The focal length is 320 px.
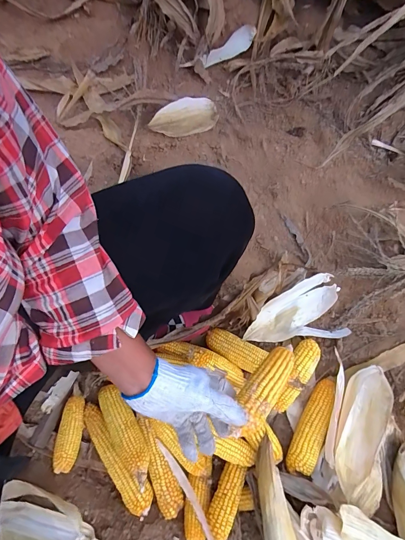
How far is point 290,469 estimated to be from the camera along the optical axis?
1.970ft

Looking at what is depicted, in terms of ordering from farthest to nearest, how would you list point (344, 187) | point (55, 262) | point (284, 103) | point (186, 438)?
point (284, 103) → point (344, 187) → point (186, 438) → point (55, 262)

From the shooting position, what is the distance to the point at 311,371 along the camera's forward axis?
2.087ft

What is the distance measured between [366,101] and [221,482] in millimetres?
1033

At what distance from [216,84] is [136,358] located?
0.90 m

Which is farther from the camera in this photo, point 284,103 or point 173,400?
point 284,103

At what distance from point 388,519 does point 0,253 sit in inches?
31.08

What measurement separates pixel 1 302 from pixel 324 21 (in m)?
1.04

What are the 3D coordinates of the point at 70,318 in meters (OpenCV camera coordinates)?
(-0.142, 0.052, 0.345)

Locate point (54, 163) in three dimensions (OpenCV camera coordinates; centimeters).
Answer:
(-14.9, -10.7, 32.3)

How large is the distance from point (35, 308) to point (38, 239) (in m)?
0.08

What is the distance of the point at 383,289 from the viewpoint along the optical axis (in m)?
0.66

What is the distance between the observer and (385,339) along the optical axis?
26.33 inches

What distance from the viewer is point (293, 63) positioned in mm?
869

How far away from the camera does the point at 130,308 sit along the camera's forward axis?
364mm

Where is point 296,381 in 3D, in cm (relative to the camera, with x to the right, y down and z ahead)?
(17.5, 20.8, 59.9)

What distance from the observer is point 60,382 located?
0.67 metres

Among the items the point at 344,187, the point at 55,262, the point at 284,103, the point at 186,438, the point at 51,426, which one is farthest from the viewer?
the point at 284,103

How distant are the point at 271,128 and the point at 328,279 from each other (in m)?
0.50

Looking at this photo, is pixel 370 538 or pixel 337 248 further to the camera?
pixel 337 248

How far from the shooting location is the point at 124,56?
951mm

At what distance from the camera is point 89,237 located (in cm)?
35.5

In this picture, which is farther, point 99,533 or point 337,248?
point 337,248
